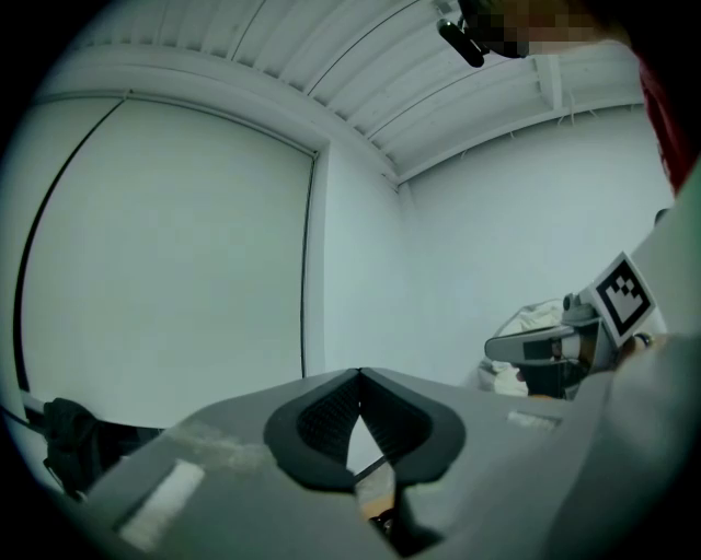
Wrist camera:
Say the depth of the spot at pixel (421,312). About 1460 mm
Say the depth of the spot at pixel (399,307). About 1277 mm
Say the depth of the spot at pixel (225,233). About 715 mm
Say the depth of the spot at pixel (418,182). About 1652 mm
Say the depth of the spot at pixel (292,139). About 1090 mm
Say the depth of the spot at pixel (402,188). About 1744 mm
